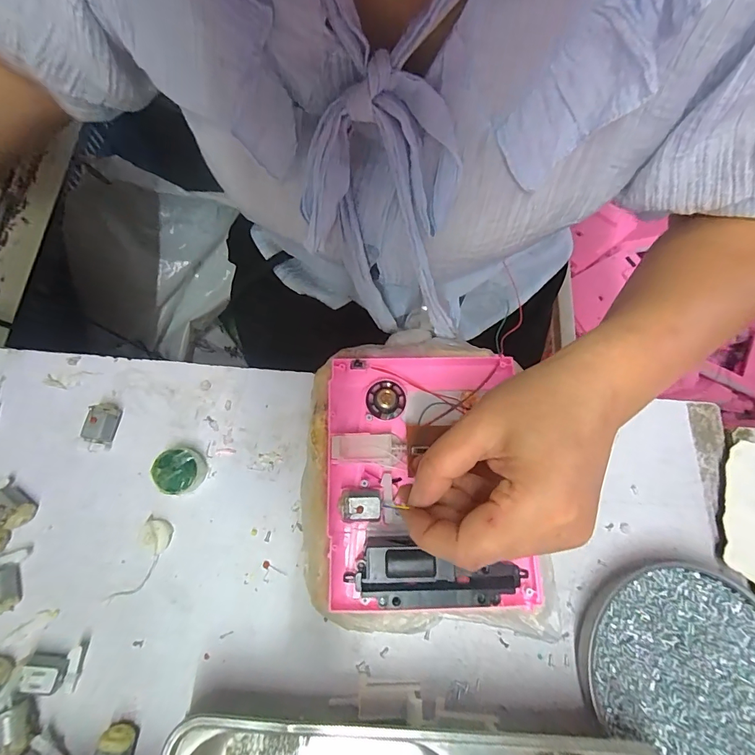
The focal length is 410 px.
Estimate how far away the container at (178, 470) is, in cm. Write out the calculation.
Edges: (150, 470), (207, 470)
Physical size ≈ 4.2 cm
Size in the image = 207 − 150 = 57 px
Distance = focal length × physical size / size in the image = 410 × 4.2 / 57 = 30.2 cm
